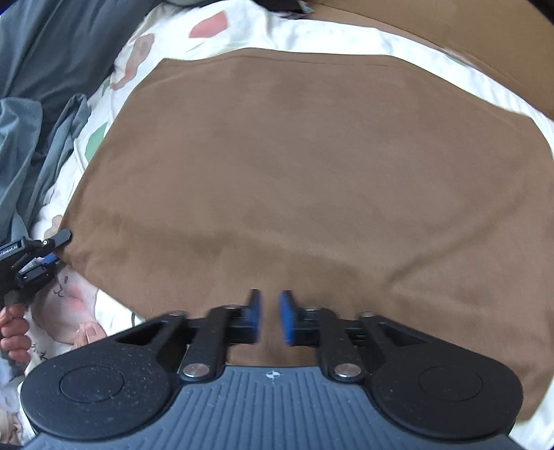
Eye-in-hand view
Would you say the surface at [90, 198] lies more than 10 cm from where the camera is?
yes
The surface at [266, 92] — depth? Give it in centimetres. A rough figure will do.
26 cm
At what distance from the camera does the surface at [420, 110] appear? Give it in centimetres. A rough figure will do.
21 cm
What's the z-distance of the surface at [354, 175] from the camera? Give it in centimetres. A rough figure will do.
20 cm
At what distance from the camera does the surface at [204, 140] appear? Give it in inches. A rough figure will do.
10 in
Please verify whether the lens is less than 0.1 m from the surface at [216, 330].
yes
